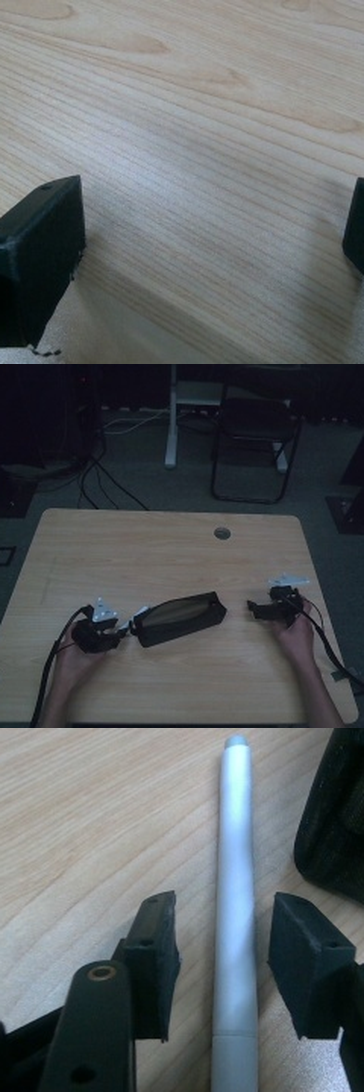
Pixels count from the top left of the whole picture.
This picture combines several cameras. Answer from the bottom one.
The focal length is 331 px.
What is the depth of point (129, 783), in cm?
14.1
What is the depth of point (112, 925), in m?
0.12
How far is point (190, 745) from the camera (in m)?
0.15
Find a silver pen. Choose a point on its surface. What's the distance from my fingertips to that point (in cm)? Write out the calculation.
Where the fingertips would meet: pixel (222, 932), depth: about 11.4 cm
Silver pen: pixel (234, 910), depth: about 10.8 cm
Ahead = object depth - fingertip depth = 10.8 - 11.4 = -0.6 cm
Right of the fingertips: about 0.4 cm
Down from the fingertips: about -0.7 cm
Total distance = sqrt(ahead^2 + right^2 + down^2) = sqrt((-0.6)^2 + 0.4^2 + (-0.7)^2) = 1.0 cm
